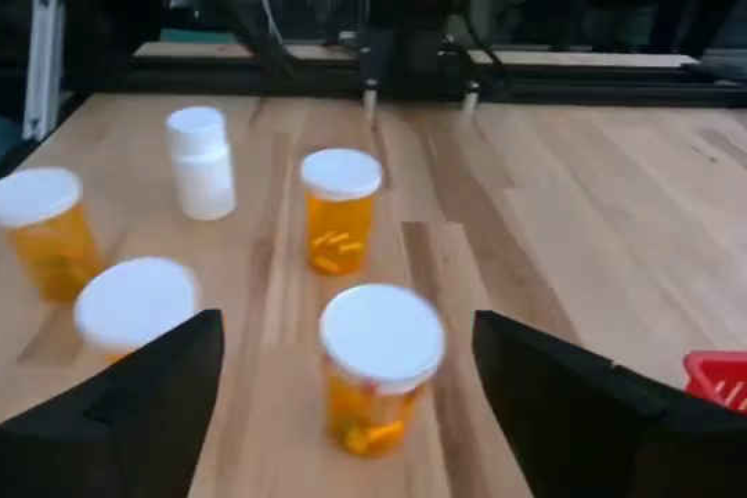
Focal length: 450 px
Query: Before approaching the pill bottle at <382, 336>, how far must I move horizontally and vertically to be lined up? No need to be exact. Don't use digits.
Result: one centimetre right / three centimetres down
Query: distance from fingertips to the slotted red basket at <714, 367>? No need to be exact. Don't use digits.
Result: sixteen centimetres
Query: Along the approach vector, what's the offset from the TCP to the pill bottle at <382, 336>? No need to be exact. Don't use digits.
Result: five centimetres
